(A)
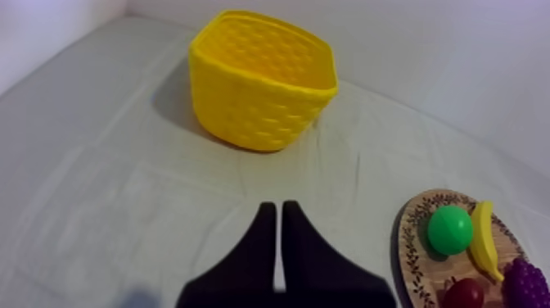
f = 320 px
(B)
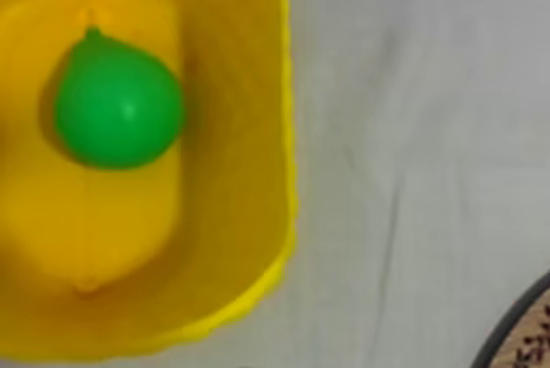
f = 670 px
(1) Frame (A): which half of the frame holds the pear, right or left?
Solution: Right.
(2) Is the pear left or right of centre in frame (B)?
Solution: Left.
